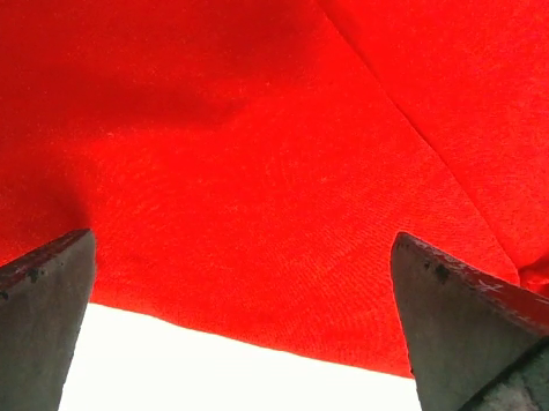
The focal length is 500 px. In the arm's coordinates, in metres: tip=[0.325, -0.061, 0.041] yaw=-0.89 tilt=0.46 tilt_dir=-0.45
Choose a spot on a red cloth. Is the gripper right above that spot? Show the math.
Red cloth: at (258, 81)
Where the gripper would land: (203, 182)
Gap right in the picture: about 0.019 m
Gap up in the picture: about 0.035 m
Picture right, in the arm's axes = (cos(yaw), sin(yaw)) = (cos(-0.89), sin(-0.89)) = (0.629, -0.777)
Picture up, in the arm's axes = (-sin(yaw), cos(yaw)) = (0.777, 0.629)
Move = gap right * picture right + gap up * picture up = 0.019 * (0.629, -0.777) + 0.035 * (0.777, 0.629) = (0.039, 0.007) m
New position = tip + move = (0.325, -0.061) + (0.039, 0.007) = (0.364, -0.054) m
Distance to move = sqrt(0.039^2 + 0.007^2) = 0.040 m
Lined up (within 0.02 m)? 0.040 >= 0.02, so no
